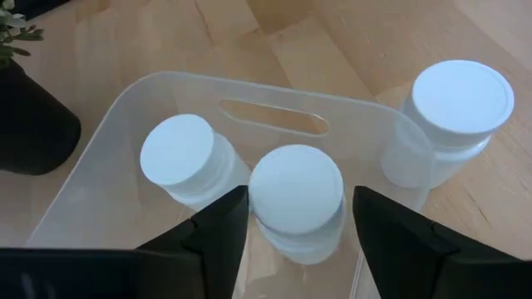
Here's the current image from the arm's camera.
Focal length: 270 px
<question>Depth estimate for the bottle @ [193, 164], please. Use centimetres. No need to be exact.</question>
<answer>~11 centimetres.</answer>
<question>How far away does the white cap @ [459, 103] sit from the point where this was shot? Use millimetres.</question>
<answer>~107 millimetres.</answer>
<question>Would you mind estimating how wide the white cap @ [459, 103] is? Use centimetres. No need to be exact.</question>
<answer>~4 centimetres.</answer>
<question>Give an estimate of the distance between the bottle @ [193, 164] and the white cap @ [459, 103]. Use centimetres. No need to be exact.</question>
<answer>~11 centimetres.</answer>
